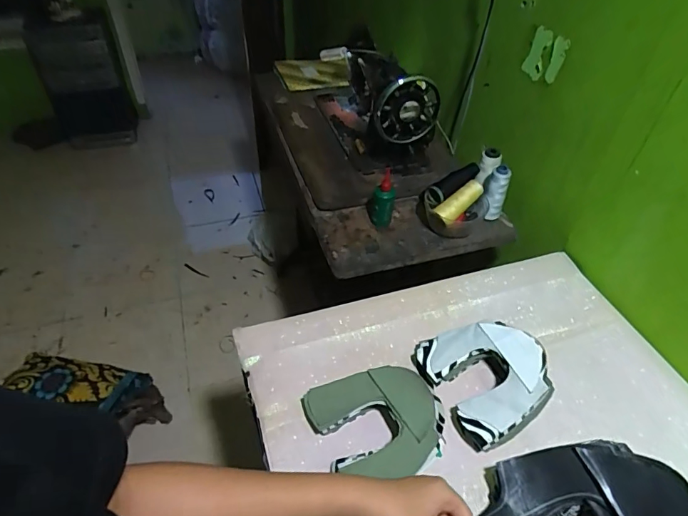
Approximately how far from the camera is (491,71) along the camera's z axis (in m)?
0.935

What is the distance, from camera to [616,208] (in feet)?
2.353

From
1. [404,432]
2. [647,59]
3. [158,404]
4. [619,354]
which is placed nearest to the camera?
[404,432]

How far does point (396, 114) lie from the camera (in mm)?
890

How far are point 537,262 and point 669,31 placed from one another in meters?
0.393

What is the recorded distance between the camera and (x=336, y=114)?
1.194 metres

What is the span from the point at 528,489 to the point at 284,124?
0.892m

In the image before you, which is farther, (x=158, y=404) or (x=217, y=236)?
(x=217, y=236)

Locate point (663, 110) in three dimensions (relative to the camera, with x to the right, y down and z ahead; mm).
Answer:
(433, -200, 608)

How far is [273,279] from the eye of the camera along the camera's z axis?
1.767 meters

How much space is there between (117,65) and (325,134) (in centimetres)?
157.4

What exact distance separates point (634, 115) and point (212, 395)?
4.366 ft

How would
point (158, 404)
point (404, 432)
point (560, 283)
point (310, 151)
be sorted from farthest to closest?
1. point (158, 404)
2. point (310, 151)
3. point (560, 283)
4. point (404, 432)

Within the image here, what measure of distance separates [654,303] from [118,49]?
237.9cm

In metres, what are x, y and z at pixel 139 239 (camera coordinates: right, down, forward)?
(-0.863, -0.077, 1.894)

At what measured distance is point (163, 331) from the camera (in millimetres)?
1589

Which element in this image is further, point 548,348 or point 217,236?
point 217,236

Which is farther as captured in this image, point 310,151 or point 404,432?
point 310,151

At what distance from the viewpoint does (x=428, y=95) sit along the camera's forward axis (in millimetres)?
866

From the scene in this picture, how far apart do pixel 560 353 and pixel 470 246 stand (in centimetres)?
26.2

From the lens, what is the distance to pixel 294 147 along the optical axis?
106.5 cm

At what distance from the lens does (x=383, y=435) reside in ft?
1.985

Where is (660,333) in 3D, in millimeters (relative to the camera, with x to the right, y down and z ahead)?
(480, 114, 681)
